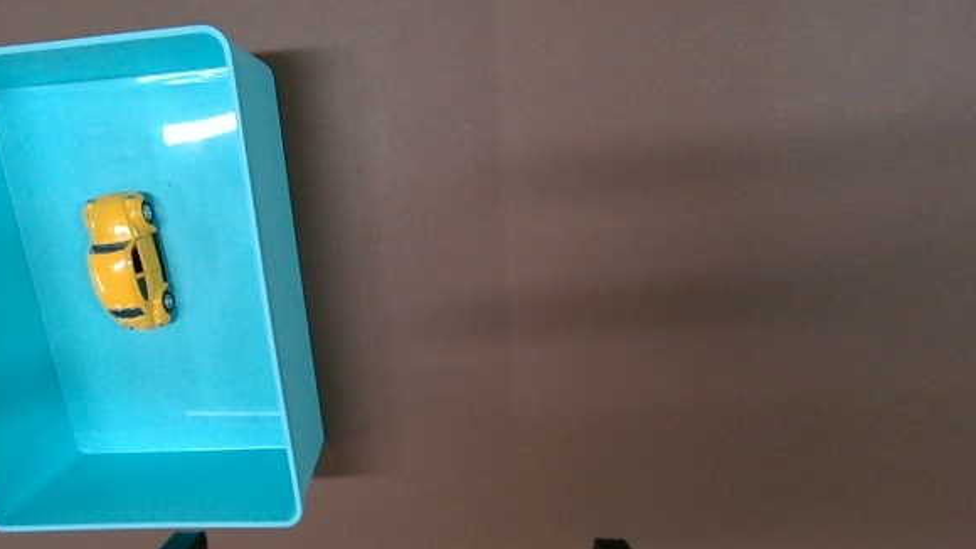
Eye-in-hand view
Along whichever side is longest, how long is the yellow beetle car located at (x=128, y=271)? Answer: Approx. 10.3 cm
